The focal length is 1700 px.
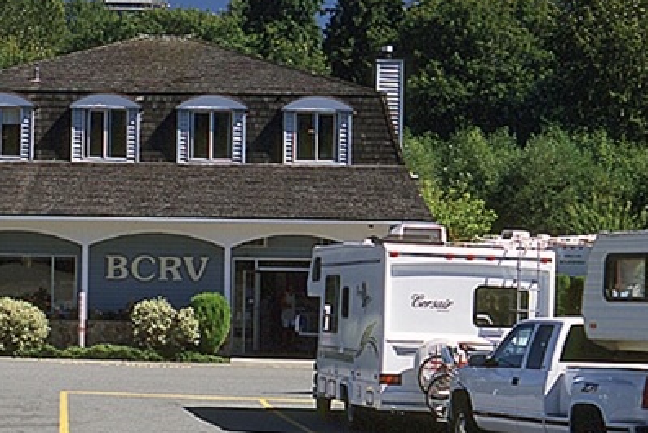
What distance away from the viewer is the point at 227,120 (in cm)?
4614

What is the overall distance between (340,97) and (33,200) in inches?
341

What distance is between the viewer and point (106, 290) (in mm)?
44884

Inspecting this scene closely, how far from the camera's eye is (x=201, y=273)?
147 feet

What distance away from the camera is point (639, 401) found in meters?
17.7

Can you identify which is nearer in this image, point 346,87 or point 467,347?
point 467,347

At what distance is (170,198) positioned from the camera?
144ft

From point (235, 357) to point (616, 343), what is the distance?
26.4m

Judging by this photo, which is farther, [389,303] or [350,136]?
[350,136]

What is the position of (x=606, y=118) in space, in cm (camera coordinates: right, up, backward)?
(1323, 458, -7921)

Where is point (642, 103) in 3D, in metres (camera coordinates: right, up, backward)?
(14.85, 5.25, -78.84)

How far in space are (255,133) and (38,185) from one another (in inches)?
234

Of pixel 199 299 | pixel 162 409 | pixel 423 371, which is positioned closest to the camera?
pixel 423 371

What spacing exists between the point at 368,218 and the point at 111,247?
7110 mm

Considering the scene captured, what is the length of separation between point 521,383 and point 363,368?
16.3 feet

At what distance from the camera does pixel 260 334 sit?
4542 cm

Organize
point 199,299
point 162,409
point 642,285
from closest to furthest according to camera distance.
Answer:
point 642,285, point 162,409, point 199,299

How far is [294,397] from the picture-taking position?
31.7 metres

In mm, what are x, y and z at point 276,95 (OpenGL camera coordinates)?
(-1288, 3287, -46190)

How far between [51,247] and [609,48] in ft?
134

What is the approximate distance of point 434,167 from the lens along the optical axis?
219 ft

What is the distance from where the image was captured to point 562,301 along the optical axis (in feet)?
134

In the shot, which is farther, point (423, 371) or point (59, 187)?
point (59, 187)
